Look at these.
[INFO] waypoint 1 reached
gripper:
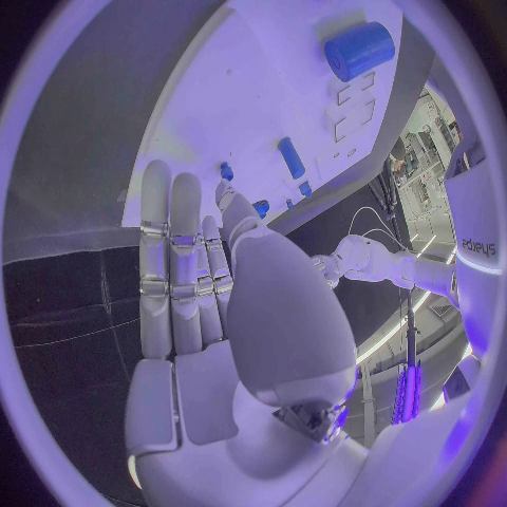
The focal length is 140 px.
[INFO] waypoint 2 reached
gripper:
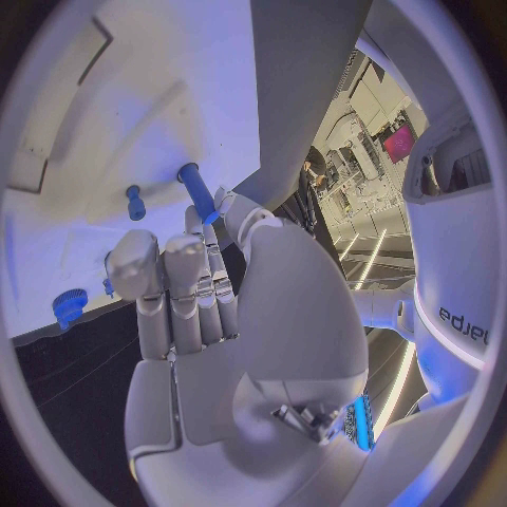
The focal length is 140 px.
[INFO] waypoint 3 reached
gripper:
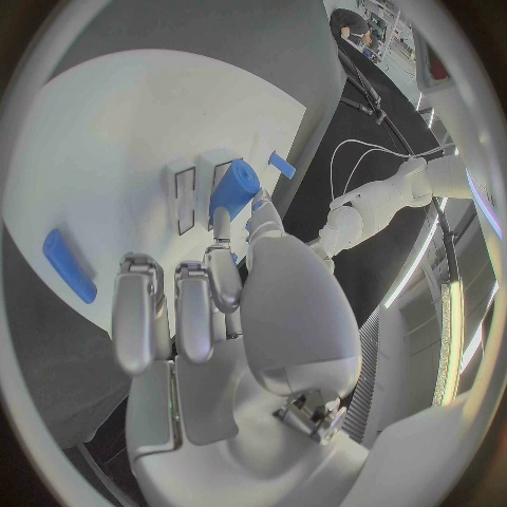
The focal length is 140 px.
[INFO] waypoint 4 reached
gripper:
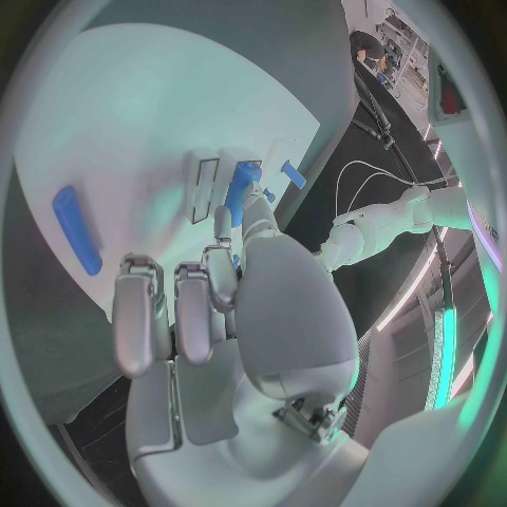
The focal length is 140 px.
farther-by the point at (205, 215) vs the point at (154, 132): 0.074 meters
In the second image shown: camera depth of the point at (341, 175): 2.820 meters
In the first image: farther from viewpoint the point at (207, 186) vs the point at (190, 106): the point at (207, 186)
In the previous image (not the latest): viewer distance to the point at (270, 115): 0.150 meters
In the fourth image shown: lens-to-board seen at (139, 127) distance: 0.053 meters
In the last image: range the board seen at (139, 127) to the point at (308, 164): 0.415 meters
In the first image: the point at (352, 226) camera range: 0.650 meters
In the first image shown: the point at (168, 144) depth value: 0.100 meters
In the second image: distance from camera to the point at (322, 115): 0.177 meters
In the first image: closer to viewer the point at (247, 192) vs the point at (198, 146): the point at (198, 146)
